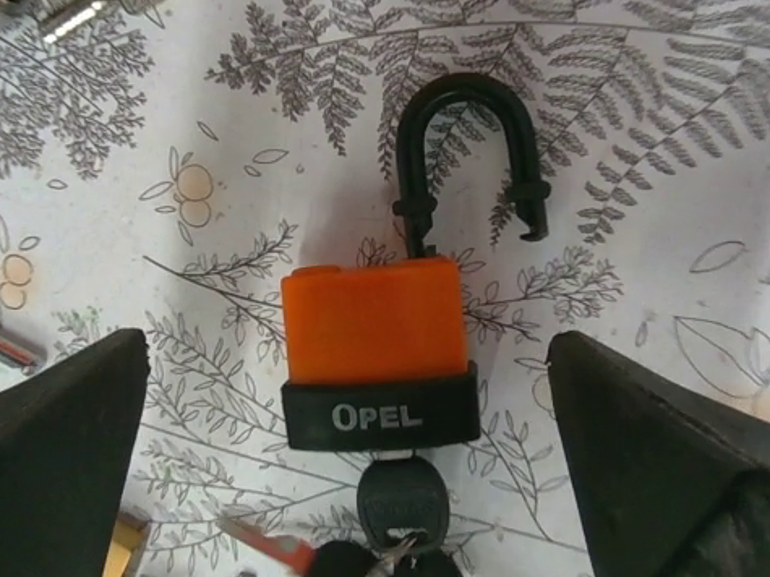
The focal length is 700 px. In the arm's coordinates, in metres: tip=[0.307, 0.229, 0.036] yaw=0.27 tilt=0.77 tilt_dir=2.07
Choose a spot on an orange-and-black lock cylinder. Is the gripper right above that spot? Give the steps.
Orange-and-black lock cylinder: at (381, 391)
Where the gripper would land: (357, 338)
Error right in the picture ≈ 0.006 m
Error up in the picture ≈ -0.011 m
Picture right, in the arm's axes = (cos(yaw), sin(yaw)) = (cos(0.27), sin(0.27)) = (0.964, 0.267)
Picture up, in the arm's axes = (-sin(yaw), cos(yaw)) = (-0.267, 0.964)
Move = error right × picture right + error up × picture up = 0.006 × (0.964, 0.267) + (-0.011) × (-0.267, 0.964) = (0.009, -0.009) m
Goal = tip + move = (0.307, 0.229) + (0.009, -0.009) = (0.316, 0.220) m
Length of the move = √(0.009² + (-0.009)²) = 0.013 m
Lined up (within 0.02 m)? 0.013 < 0.02, so yes
